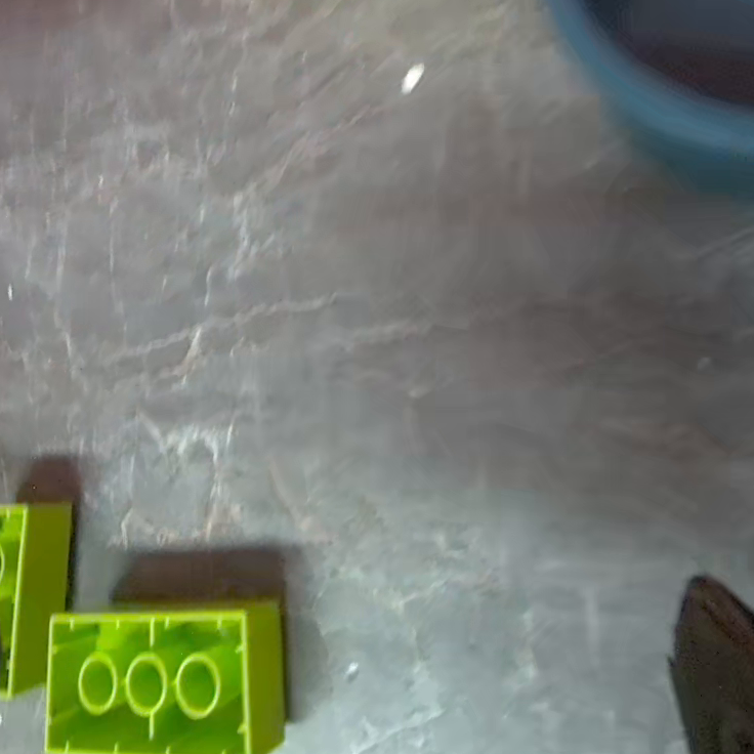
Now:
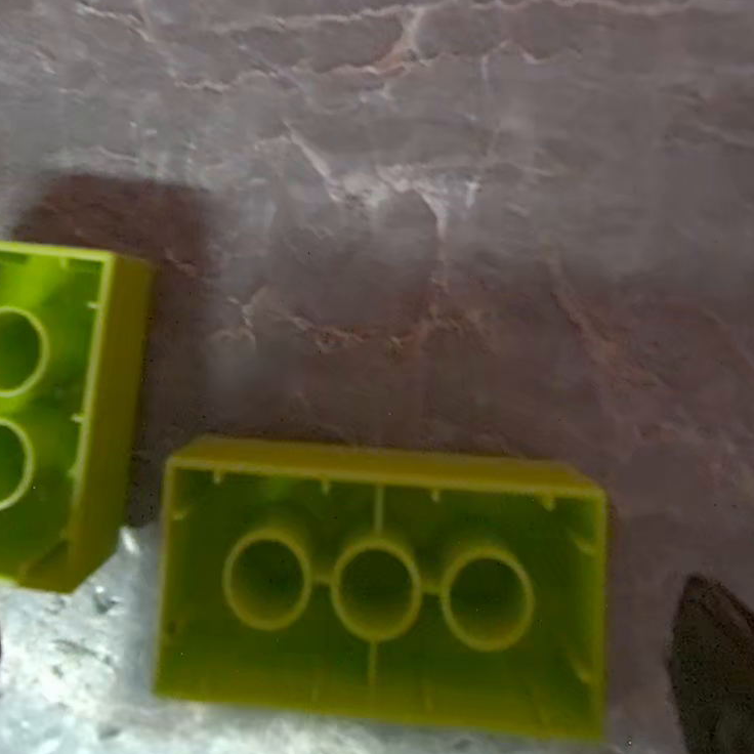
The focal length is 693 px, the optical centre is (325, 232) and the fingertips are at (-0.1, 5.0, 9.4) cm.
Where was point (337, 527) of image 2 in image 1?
[130, 650]
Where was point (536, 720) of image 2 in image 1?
out of view
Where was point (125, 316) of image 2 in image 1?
[41, 541]
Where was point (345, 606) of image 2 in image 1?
[132, 697]
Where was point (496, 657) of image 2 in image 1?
[202, 721]
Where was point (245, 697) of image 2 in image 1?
[86, 751]
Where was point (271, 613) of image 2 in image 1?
[100, 703]
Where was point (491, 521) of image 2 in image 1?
[197, 639]
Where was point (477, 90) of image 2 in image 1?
[229, 371]
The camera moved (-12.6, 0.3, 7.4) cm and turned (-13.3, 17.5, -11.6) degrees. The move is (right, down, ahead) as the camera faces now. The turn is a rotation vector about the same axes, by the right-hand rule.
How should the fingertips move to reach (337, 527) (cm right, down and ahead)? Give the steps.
Same point in image 1: (130, 650)
Lens distortion: small
Without the rotation = (130, 650) rotated by (13.3, -17.5, 11.6) degrees = (-165, 431)
Disparity in x = -165 − 337 = -502 px
Pixels from centre = -165 − 325 = -490 px
Depth = (focal length × move right − pixels from centre × move ahead) ÷ disparity = (693 × (-12.6) − (-490) × 7.4) ÷ (-502) = (-8731.8 − (-3626)) ÷ (-502) = -5105.8 ÷ (-502) = 10.2 cm
Right of the camera ≈ 0.2 cm
Down from the camera ≈ 4.1 cm
From the fingertips = (right, down, depth) − fingertips = (0.2, 4.1, 10.2) − (-0.1, 5.0, 9.4) = (0.3, -0.9, 0.8) cm
Between the fingers? maybe
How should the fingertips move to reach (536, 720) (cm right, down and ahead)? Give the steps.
Same point in image 1: out of view, so can't triangulate
Depth by eye ≈ 9.7 cm
Right of the camera ≈ 3.0 cm
Down from the camera ≈ 6.4 cm
From the fingertips = (right, down, depth) − fingertips = (3.0, 6.4, 9.7) − (-0.1, 5.0, 9.4) = (3.1, 1.4, 0.3) cm
Between the fingers? maybe
